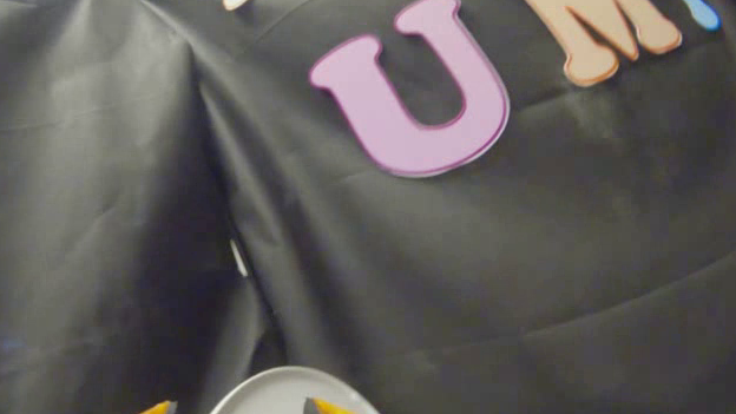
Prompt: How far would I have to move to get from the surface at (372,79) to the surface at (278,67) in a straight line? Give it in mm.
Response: roughly 206 millimetres

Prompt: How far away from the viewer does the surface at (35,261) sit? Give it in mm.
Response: roughly 333 millimetres

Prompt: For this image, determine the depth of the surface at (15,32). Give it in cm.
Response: roughly 43.3 centimetres

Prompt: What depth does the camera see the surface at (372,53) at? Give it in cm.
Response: roughly 60.7 centimetres

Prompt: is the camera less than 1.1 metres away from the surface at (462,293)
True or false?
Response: true

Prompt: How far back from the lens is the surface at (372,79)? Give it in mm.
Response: roughly 612 millimetres

